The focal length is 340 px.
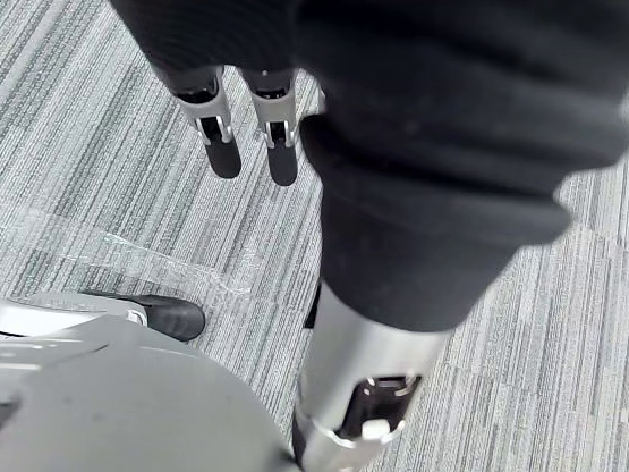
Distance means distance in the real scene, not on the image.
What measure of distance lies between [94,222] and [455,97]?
1.956 feet

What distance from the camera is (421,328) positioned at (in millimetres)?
65

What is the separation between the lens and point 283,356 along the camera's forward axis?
59.1 centimetres

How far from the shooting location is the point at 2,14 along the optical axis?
1.736ft

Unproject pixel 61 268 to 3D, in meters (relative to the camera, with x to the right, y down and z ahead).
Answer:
(-0.364, 0.047, 0.508)

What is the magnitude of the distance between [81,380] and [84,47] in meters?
0.615

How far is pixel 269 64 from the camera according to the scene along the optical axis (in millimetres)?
64

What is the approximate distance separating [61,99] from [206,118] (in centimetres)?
52.5

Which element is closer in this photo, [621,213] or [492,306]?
[492,306]

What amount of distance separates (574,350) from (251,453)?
1064 millimetres

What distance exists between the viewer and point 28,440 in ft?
0.312

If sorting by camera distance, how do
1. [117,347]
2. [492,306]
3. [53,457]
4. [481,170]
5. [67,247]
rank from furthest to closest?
1. [492,306]
2. [67,247]
3. [117,347]
4. [53,457]
5. [481,170]

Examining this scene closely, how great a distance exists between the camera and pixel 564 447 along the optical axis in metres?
0.829

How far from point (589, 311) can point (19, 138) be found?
1.319 metres

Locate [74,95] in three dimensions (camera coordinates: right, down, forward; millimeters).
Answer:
(-367, -214, 543)

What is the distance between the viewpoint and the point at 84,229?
52.2 cm

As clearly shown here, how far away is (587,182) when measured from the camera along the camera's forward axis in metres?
1.011

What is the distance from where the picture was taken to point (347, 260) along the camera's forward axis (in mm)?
61

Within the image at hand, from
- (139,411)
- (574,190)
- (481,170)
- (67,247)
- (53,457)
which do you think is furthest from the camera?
(574,190)

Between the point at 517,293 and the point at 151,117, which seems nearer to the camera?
the point at 151,117

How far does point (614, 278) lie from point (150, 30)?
1.340m

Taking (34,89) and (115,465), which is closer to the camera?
(115,465)

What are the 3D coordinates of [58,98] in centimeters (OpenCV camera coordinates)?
(-38.7, -20.8, 53.6)
